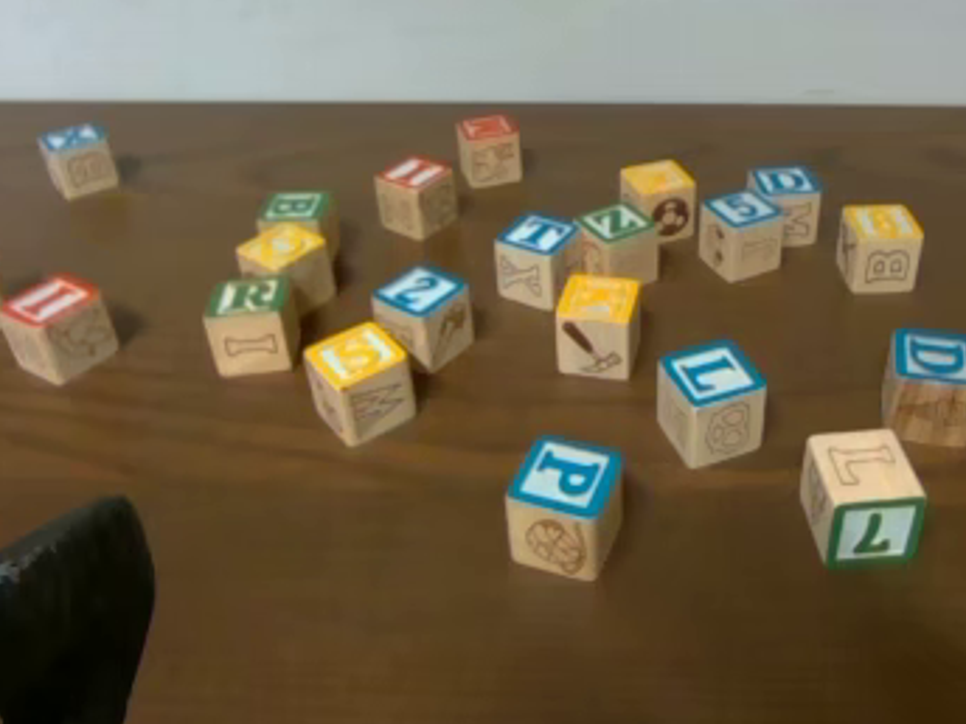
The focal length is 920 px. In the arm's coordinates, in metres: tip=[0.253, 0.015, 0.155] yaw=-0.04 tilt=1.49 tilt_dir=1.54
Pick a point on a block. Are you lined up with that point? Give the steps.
Block: pixel (563, 503)
Spot straight below the gripper: below the image
Gap right in the image ≈ -0.019 m
Gap up in the image ≈ 0.140 m
Image right, in the arm's axes = (cos(yaw), sin(yaw)) = (cos(-0.04), sin(-0.04)) = (0.999, -0.040)
Image up, in the arm's axes = (-sin(yaw), cos(yaw)) = (0.040, 0.999)
Move = gap right * image right + gap up * image up = -0.019 * (0.999, -0.040) + 0.140 * (0.040, 0.999) = (-0.013, 0.141) m
Target = tip + move = (0.253, 0.015) + (-0.013, 0.141) = (0.240, 0.156) m
Distance to move = sqrt((-0.013)^2 + 0.141^2) = 0.142 m
Lined up (within 0.02 m)? 0.142 >= 0.02, so no
